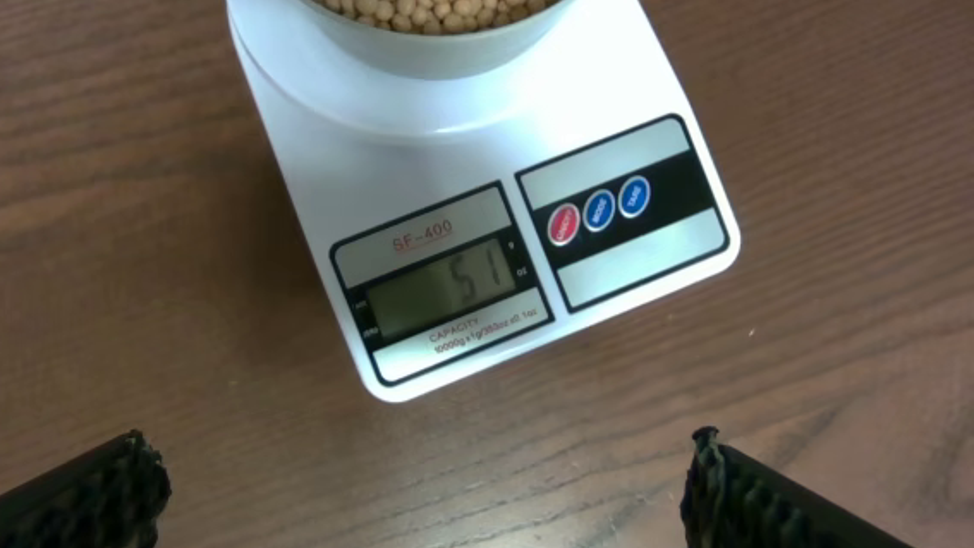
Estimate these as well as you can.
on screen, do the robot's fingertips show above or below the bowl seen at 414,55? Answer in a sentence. In the frame, the robot's fingertips are below the bowl seen at 414,55.
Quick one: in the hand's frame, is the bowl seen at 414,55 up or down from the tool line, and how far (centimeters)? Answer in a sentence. The up/down offset of the bowl seen at 414,55 from the tool axis, in the gripper frame, is 5.9 cm up.
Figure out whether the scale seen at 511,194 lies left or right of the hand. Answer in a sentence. To bring the tool in line with the scale seen at 511,194, nudge it right.
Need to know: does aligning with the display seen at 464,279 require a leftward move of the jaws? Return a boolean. false
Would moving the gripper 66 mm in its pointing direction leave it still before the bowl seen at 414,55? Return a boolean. true
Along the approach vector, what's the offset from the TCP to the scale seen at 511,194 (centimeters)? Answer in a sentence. The remaining forward travel before the fingers are even with the scale seen at 511,194 is 12.9 cm.
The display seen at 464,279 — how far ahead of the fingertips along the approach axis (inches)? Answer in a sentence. In the pointing direction, the distance still to close between the jaws and the display seen at 464,279 is 4.4 in.
